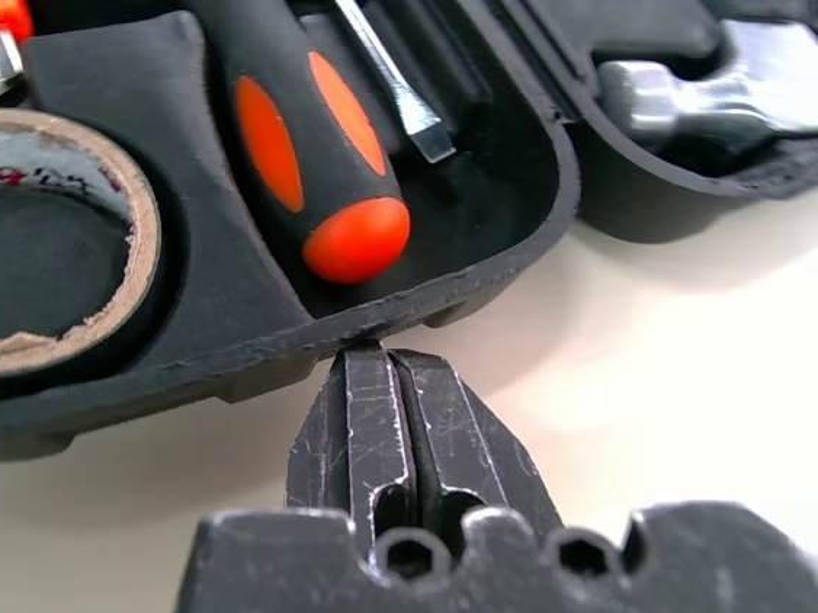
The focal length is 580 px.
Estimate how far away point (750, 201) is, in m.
0.12
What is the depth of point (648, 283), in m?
0.14
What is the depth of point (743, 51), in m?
0.15
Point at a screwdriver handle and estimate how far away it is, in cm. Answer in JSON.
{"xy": [308, 161], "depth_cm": 11.1}
